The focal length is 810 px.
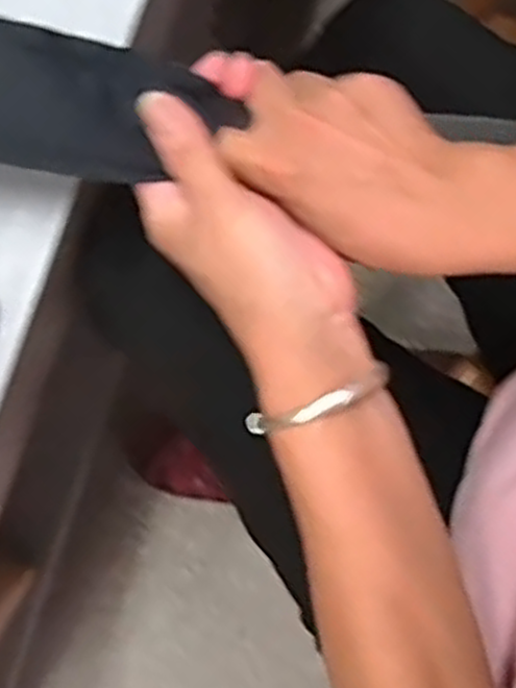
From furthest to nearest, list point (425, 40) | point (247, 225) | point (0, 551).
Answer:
point (0, 551) > point (425, 40) > point (247, 225)

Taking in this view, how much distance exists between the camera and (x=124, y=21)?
0.425 meters

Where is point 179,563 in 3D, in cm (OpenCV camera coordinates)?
(-10.9, 28.9, 113.2)

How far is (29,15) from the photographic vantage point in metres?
0.431

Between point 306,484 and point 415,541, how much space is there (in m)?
0.054

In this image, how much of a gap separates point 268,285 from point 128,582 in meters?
0.861

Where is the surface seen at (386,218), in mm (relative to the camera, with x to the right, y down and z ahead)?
(55, -55, 353)

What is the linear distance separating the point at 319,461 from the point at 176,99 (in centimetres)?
16.8

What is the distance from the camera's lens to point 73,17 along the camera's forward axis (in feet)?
1.411

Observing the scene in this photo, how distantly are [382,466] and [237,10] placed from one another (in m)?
0.813

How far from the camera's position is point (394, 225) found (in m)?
0.353

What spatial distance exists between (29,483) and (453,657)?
0.626 meters

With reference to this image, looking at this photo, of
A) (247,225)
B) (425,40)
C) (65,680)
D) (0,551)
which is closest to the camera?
(247,225)

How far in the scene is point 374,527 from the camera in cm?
35.4

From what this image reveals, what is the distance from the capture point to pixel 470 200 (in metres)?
0.346

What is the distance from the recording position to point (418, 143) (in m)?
0.350

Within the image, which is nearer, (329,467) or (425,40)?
(329,467)

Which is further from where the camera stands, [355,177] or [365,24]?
[365,24]

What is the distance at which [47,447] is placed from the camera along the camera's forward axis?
0.926m

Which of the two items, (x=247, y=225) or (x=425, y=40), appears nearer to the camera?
(x=247, y=225)

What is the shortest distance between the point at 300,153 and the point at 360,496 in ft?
0.482

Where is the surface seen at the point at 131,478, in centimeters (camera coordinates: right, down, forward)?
(-17.4, 17.9, 112.2)

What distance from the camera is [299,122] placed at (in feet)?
1.148
